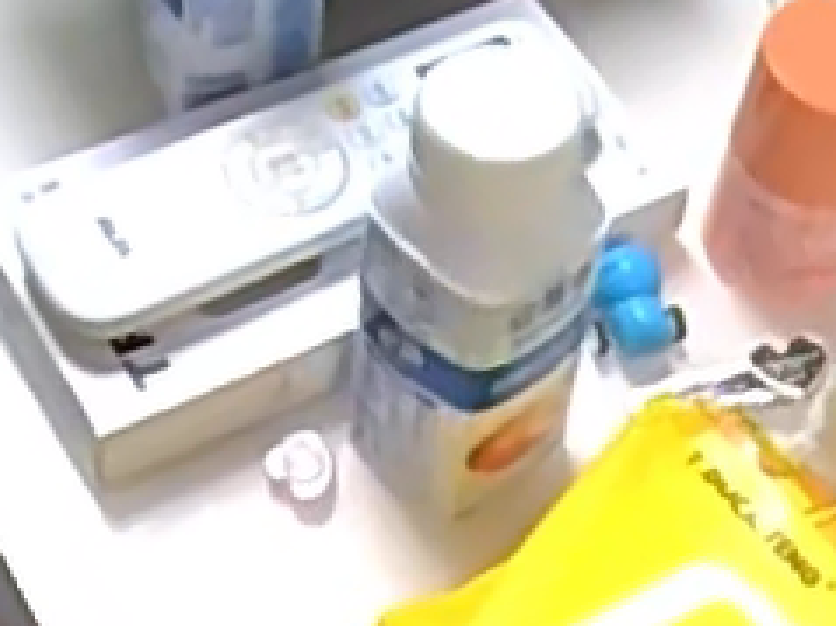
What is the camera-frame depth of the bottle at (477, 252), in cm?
49.2
